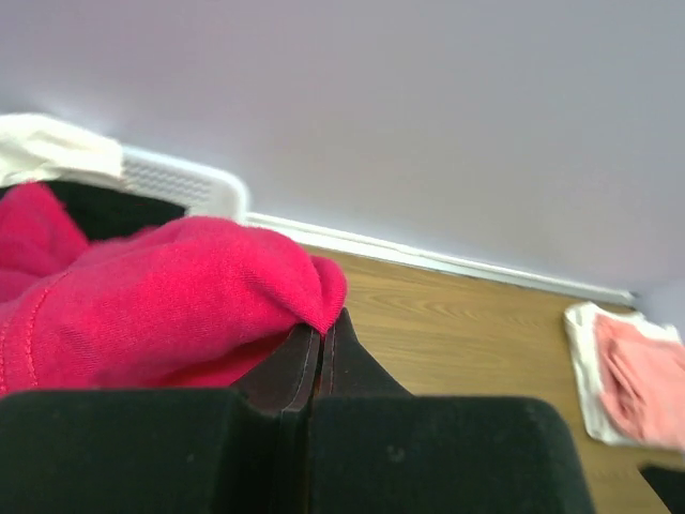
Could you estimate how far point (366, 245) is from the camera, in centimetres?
67.8

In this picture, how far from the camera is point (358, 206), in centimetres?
61.0

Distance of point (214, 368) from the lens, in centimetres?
13.5

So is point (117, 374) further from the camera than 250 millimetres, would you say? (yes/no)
no

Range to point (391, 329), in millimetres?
628

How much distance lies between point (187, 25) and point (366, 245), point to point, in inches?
15.8

